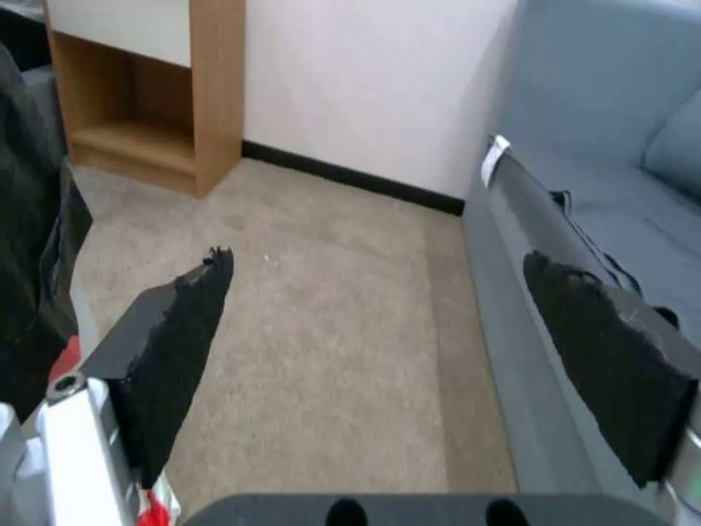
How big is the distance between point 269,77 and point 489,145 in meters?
0.722

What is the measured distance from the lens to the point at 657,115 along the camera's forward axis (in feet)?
3.008

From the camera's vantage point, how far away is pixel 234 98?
115.2 centimetres

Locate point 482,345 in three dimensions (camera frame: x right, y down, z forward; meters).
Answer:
(0.299, 0.140, 0.816)

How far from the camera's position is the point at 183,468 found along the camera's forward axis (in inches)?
19.72

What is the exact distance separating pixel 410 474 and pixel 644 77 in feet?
3.105

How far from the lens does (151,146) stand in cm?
105.4

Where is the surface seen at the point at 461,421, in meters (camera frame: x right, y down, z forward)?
(0.202, 0.216, 0.651)

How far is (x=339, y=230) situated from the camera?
41.48 inches

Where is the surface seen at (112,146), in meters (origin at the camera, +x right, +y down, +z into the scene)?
(-0.680, -0.251, 1.008)

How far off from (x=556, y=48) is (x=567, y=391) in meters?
0.765

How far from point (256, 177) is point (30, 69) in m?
0.612

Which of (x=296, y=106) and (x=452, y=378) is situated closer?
(x=452, y=378)

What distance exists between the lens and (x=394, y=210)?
1231 millimetres

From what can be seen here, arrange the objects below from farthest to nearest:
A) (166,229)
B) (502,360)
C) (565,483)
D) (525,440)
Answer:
1. (166,229)
2. (502,360)
3. (525,440)
4. (565,483)

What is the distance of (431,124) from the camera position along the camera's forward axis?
46.84 inches

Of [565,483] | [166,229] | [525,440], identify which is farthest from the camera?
[166,229]

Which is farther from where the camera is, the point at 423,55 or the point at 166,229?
the point at 423,55

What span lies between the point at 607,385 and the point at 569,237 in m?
0.508

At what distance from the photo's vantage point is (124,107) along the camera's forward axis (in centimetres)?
117.9

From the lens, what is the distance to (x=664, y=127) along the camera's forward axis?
3.016ft

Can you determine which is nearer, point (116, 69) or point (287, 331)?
point (287, 331)

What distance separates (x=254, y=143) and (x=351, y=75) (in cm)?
39.5
